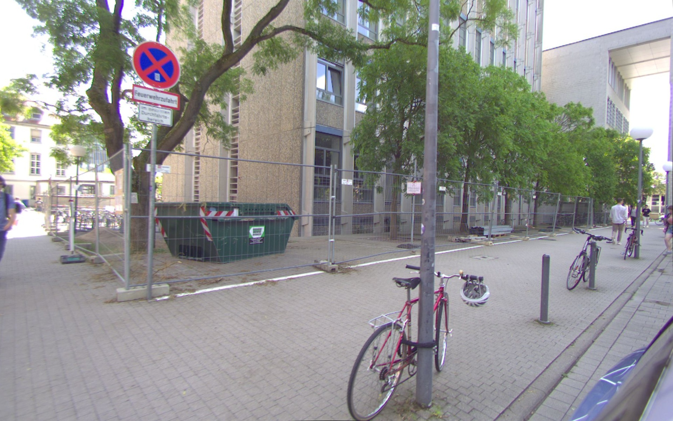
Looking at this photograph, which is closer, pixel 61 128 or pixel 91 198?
pixel 61 128

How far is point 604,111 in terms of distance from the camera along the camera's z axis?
119 feet

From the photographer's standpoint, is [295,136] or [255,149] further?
[255,149]

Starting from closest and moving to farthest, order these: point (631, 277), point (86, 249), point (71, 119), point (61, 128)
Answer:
1. point (631, 277)
2. point (86, 249)
3. point (71, 119)
4. point (61, 128)

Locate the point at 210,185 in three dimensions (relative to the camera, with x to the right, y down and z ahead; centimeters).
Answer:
(-840, -138, 2406)

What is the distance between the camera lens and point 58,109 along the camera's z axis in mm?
13592

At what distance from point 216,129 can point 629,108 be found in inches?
2128

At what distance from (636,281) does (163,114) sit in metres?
9.01

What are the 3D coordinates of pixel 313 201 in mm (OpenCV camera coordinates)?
(-921, -235, 17331)

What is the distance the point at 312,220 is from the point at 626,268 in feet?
37.5

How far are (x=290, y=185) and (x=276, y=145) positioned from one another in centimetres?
238

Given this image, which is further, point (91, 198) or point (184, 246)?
point (91, 198)

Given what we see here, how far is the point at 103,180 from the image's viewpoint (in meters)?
65.8

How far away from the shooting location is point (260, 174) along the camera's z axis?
19272mm

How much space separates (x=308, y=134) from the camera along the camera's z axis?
16.7 m

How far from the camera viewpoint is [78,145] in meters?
17.6

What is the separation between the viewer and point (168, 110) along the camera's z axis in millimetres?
4688

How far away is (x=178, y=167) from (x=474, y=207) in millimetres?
24817

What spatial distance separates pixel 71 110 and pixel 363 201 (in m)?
14.0

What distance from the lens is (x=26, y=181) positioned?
5198 centimetres

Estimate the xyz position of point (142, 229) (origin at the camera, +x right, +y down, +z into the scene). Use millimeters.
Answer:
(-5529, 658, 10139)

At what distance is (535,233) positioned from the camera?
16.5m

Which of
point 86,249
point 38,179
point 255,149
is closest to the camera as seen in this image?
point 86,249
